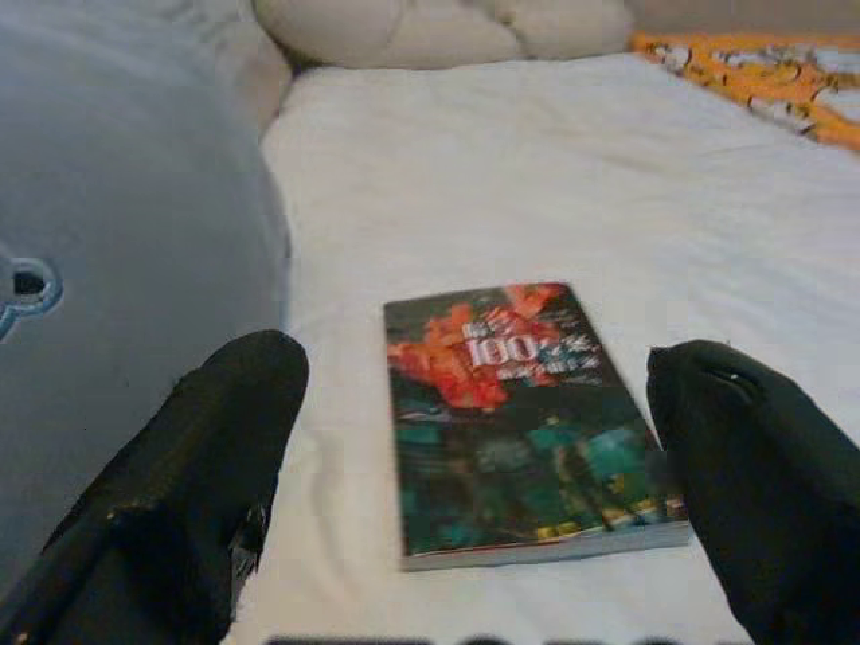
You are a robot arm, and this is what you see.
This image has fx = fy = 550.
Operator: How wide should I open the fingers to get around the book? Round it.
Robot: Something like 14 centimetres.
